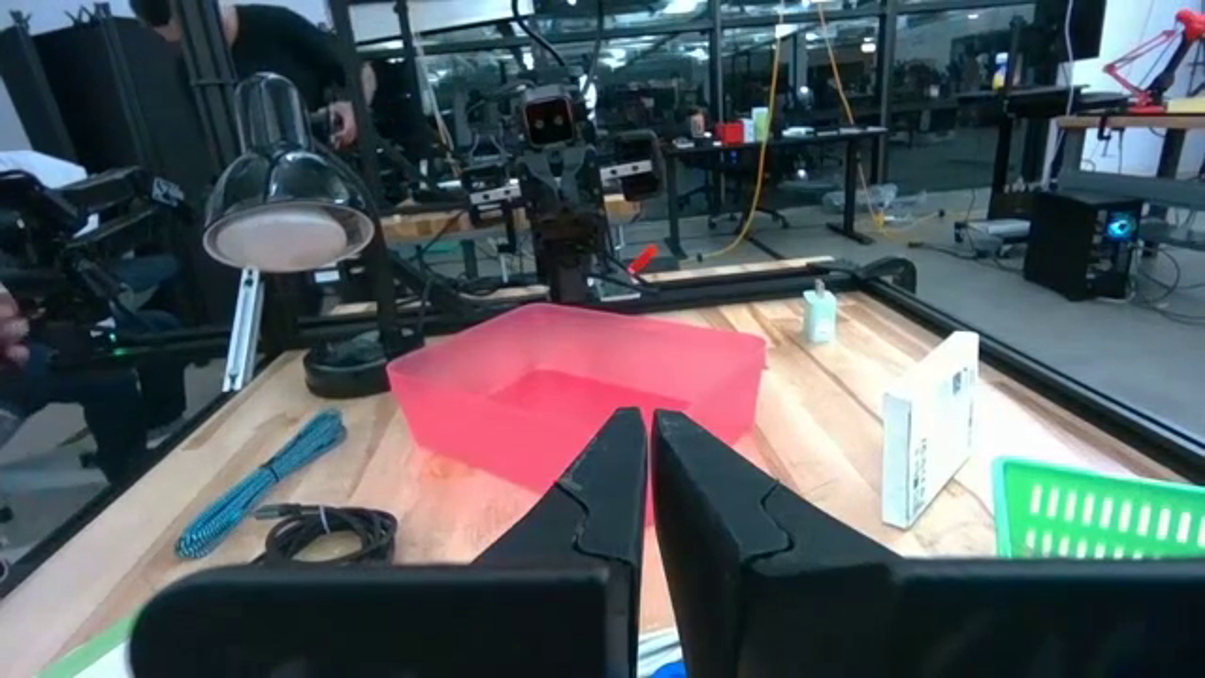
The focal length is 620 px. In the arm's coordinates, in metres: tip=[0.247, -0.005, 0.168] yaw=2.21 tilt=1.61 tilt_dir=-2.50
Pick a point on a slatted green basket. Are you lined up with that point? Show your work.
Slatted green basket: pixel (1074, 515)
Spot straight below the gripper: below the image
Error right in the image ≈ 0.203 m
Error up in the image ≈ 0.156 m
Image right, in the arm's axes = (cos(yaw), sin(yaw)) = (cos(2.21), sin(2.21)) = (-0.597, 0.803)
Image up, in the arm's axes = (-sin(yaw), cos(yaw)) = (-0.803, -0.597)
Move = error right × image right + error up × image up = 0.203 × (-0.597, 0.803) + 0.156 × (-0.803, -0.597) = (-0.246, 0.070) m
Goal = tip + move = (0.247, -0.005) + (-0.246, 0.070) = (0.001, 0.065) m
Length of the move = √((-0.246)² + 0.070²) = 0.256 m
Lined up (within 0.02 m)? 0.256 ≥ 0.02, so no
